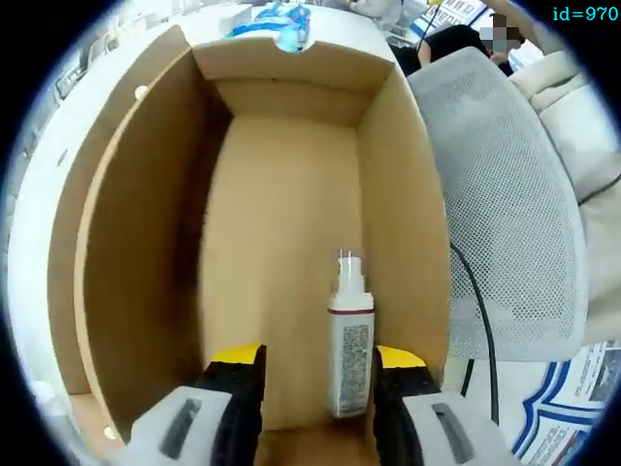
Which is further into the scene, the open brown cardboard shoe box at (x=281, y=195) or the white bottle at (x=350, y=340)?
open brown cardboard shoe box
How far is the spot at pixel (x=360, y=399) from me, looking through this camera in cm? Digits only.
11
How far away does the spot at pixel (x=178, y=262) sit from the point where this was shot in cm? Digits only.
12
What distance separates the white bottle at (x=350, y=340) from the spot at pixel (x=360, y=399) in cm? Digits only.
5
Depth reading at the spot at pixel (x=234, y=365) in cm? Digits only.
8
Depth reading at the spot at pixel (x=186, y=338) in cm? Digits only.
12
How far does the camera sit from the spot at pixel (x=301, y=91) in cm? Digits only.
13
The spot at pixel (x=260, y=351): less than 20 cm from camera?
yes
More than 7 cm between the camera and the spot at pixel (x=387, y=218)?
yes
